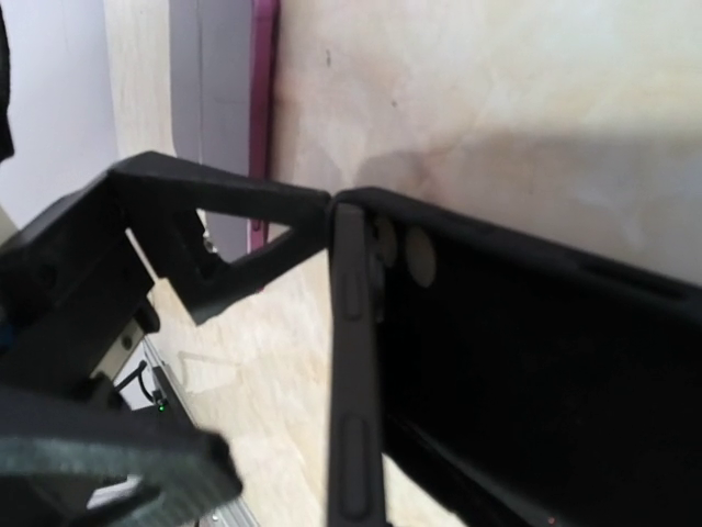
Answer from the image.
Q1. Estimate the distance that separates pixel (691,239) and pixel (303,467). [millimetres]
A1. Approximately 226 millimeters

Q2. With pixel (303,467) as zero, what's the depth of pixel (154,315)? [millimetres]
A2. Approximately -51 millimeters

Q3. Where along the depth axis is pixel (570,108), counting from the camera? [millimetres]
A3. Approximately 96 millimeters

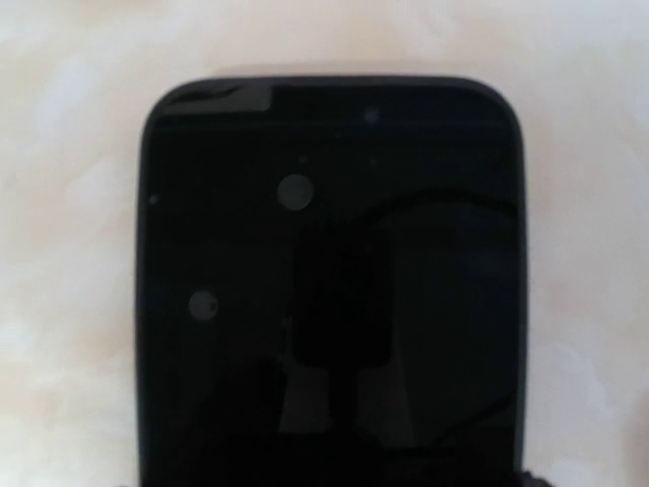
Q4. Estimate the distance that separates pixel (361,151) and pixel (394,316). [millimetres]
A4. Approximately 29 millimeters

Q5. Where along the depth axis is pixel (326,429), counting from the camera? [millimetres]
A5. Approximately 87 millimeters

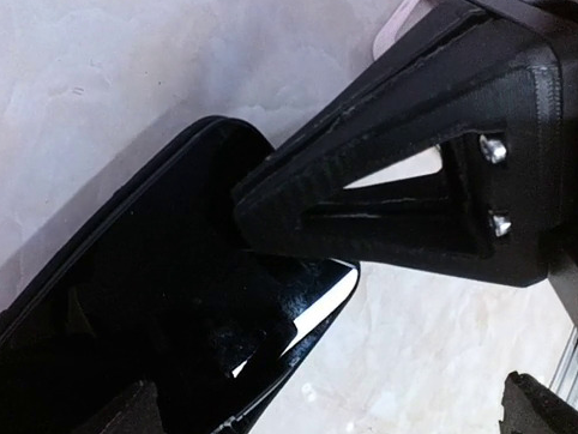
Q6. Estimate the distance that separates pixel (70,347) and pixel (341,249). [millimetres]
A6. Approximately 73 millimeters

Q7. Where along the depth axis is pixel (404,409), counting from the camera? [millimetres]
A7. Approximately 175 millimeters

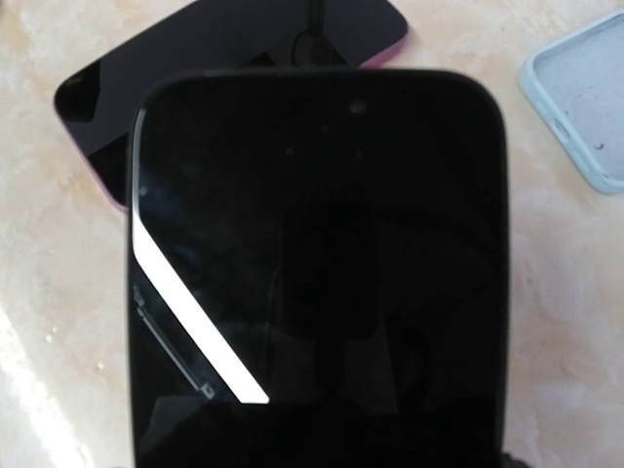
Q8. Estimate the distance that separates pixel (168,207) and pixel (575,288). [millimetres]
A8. Approximately 177 millimeters

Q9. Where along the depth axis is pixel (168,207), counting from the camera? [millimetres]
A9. Approximately 89 millimeters

